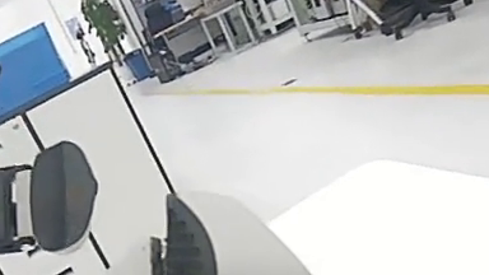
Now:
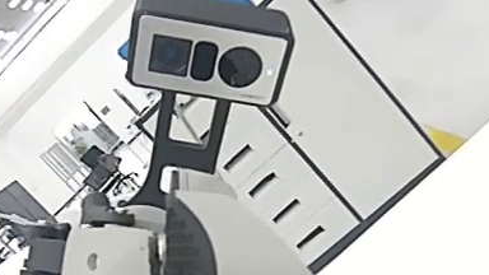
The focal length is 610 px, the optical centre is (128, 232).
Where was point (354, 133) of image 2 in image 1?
[133, 215]
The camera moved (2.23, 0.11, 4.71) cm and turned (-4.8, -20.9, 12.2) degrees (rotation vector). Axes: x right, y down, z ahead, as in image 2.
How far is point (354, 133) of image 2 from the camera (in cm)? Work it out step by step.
In image 1: (133, 215)
Lens distortion: small
With the camera's turn undone = (133, 215) rotated by (4.8, 20.9, -12.2) degrees = (356, 134)
Shift in x = 356 - 354 = 2 px, too small to triangulate
Depth ≈ 258.5 cm
